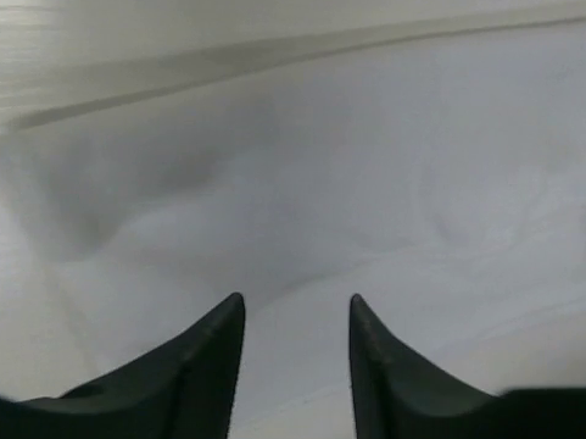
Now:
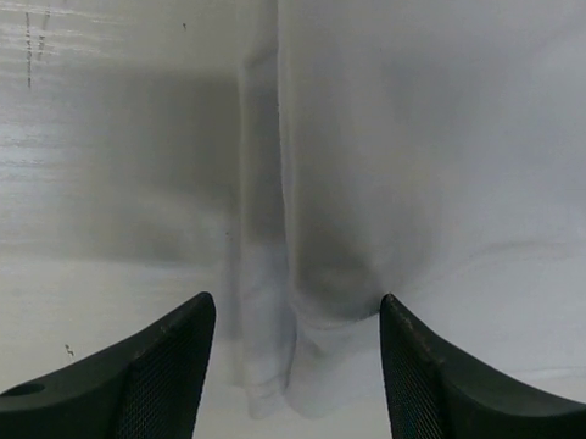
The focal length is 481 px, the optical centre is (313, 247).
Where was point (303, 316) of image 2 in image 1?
hidden
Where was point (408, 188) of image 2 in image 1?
[202, 262]
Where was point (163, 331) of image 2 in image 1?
on the gripper
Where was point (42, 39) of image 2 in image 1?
out of view
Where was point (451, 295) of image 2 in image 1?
[283, 327]
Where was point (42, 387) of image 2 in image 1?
on the gripper
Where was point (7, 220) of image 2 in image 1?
out of view
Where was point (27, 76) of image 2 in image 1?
out of view
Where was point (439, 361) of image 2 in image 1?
on the gripper
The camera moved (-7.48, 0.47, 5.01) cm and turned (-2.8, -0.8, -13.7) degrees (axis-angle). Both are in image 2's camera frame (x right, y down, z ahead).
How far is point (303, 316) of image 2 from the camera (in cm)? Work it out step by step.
In image 1: hidden, so can't triangulate
Estimated depth ≈ 17.6 cm
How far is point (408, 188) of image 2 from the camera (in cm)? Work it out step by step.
In image 1: (202, 262)
Lens distortion: small
Without the rotation = (202, 262) rotated by (2.8, 0.8, 13.7) degrees = (211, 213)
Parallax in x = 211 − 408 = -197 px
Pixels from centre = 211 − 313 = -102 px
Depth = (focal length × move right − pixels from centre × move ahead) / parallax = (481 × (-7.48) − (-102) × 5.01) / (-197) = (-3597.88 − (-511.02)) / (-197) = -3086.86 / (-197) = 15.7 cm
